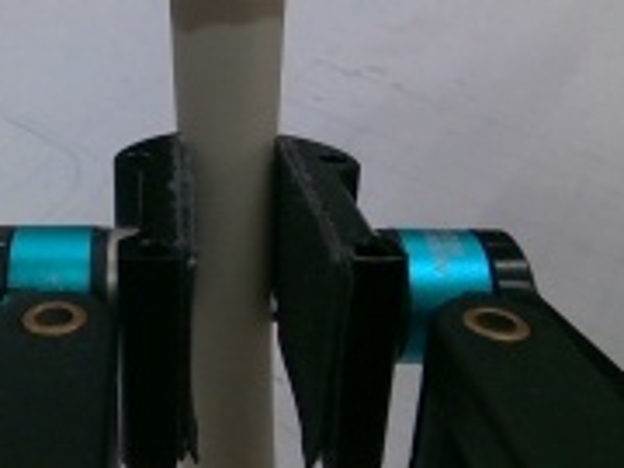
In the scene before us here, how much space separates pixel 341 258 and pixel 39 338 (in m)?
0.03

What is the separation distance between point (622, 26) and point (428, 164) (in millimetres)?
180

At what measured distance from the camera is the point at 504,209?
337 mm

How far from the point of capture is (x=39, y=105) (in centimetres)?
36.2

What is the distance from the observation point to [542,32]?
1.456ft

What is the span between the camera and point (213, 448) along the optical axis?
0.12 m

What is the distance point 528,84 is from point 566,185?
0.256 feet

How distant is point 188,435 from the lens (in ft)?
0.29

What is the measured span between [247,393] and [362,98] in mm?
294

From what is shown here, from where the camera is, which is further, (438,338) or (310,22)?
(310,22)

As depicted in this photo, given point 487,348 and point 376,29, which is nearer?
point 487,348

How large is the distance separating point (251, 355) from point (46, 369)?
43mm

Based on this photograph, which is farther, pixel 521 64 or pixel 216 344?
pixel 521 64

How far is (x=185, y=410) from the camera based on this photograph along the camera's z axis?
0.277 feet

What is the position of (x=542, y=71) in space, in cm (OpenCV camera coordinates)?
(11.7, -8.6, 41.7)

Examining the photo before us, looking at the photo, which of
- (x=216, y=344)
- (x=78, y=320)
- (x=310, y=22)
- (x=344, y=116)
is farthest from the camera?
(x=310, y=22)

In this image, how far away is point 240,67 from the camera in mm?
86

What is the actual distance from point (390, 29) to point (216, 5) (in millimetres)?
371

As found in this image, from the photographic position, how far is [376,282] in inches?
3.10

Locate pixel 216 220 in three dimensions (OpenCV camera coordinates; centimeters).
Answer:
(-1.2, -0.2, 9.2)

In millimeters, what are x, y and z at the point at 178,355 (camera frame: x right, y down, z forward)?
(-14, 13, 80)

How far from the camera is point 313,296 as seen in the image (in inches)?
3.35

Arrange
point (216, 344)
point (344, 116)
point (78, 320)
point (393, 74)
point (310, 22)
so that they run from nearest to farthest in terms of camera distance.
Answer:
point (78, 320) < point (216, 344) < point (344, 116) < point (393, 74) < point (310, 22)
